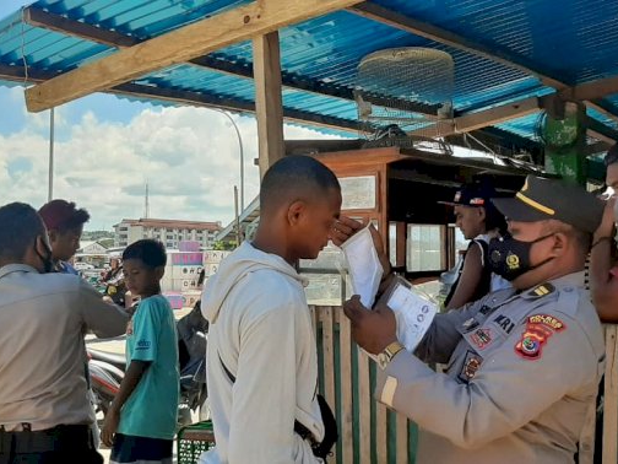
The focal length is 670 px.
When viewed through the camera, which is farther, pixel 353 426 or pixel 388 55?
pixel 388 55

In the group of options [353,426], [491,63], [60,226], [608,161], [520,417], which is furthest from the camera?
[491,63]

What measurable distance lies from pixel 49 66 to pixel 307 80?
1.87m

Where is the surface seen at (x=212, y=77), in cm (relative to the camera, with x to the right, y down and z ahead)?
(-72, -116, 512)

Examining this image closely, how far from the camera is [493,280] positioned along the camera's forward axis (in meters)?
3.22

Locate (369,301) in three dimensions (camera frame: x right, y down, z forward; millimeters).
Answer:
(191, 217, 2101)

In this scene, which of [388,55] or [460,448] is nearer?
[460,448]

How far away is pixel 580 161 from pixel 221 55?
3570 mm

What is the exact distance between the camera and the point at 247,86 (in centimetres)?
542

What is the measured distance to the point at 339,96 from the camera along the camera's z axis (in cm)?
562

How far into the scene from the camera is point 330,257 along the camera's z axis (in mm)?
4451

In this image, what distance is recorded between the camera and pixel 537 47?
15.6 feet

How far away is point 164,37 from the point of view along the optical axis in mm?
3703

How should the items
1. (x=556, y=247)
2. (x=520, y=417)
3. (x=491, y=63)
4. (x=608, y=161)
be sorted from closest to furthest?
1. (x=520, y=417)
2. (x=556, y=247)
3. (x=608, y=161)
4. (x=491, y=63)

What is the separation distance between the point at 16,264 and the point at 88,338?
10.3 m

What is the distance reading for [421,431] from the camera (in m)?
2.00

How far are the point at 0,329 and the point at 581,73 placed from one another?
4796 mm

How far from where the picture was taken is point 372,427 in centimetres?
317

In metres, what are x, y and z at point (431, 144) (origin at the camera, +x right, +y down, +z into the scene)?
(0.92, -0.66, 5.06)

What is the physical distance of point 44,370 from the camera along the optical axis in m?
2.81

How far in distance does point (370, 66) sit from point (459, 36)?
64 cm

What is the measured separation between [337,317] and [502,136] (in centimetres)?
520

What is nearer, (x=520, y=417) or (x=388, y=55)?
(x=520, y=417)
